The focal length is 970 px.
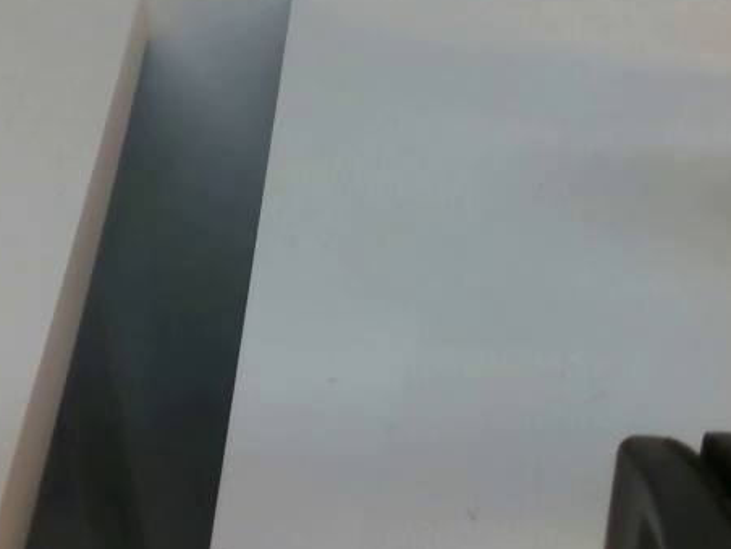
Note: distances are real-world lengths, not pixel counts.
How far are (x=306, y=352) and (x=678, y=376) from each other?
0.429 ft

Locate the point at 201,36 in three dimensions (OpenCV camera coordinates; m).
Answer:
(-0.105, -0.153, 0.620)

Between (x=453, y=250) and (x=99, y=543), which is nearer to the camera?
(x=453, y=250)

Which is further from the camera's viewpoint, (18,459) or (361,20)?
(361,20)

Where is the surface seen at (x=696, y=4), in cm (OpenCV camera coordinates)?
(19.1, -15.7, 58.2)

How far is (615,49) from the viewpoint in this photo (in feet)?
1.760

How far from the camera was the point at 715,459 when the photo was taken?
10.5 cm

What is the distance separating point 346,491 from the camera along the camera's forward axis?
0.306 m

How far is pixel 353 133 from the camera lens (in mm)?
468

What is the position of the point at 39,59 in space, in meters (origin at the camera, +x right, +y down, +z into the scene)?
(-0.180, -0.119, 0.530)

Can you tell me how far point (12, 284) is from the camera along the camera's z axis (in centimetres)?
38.6

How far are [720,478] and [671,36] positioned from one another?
19.40 inches

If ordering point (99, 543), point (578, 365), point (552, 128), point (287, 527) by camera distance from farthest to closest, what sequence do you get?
point (99, 543) > point (552, 128) > point (578, 365) > point (287, 527)

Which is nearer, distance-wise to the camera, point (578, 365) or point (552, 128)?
point (578, 365)

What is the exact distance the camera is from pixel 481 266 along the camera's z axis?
395 millimetres

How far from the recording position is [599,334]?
14.44 inches

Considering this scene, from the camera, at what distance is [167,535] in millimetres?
874

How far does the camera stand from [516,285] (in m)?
0.386

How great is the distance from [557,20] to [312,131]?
0.180 meters

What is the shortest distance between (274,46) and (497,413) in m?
0.362

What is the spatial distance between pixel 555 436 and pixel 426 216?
0.125 m

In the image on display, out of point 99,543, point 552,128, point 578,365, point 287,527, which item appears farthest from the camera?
point 99,543

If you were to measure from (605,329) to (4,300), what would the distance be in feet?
0.758
